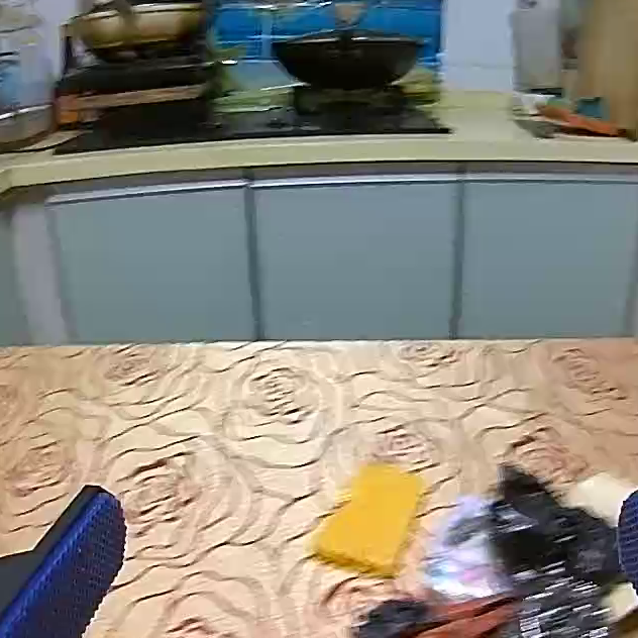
To pick up the yellow sponge @ [364, 534], how wide is it across (meters)?
0.043 m
